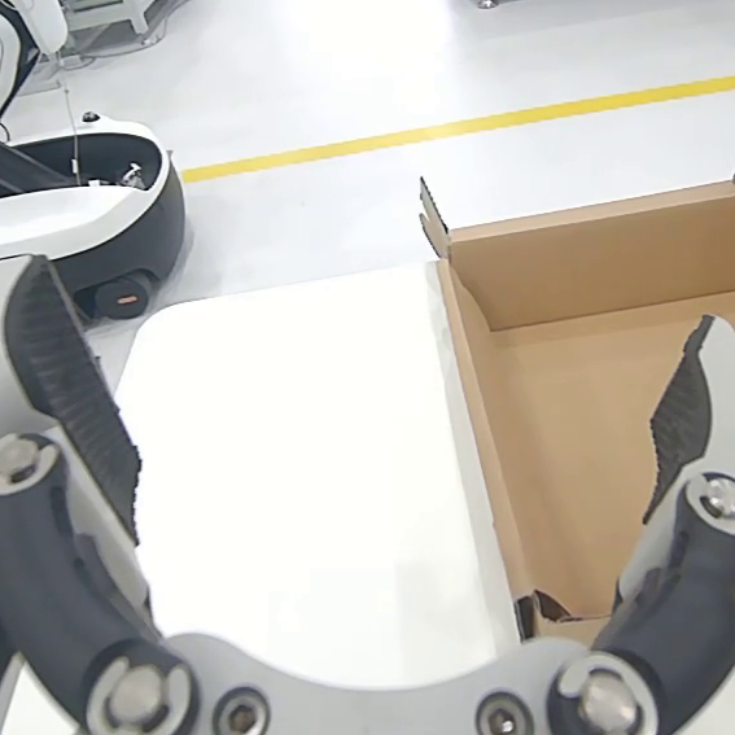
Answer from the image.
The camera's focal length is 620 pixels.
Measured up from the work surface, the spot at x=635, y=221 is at 6.5 cm.
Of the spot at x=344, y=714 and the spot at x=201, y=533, the spot at x=201, y=533 is lower.
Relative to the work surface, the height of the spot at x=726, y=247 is 4.1 cm.
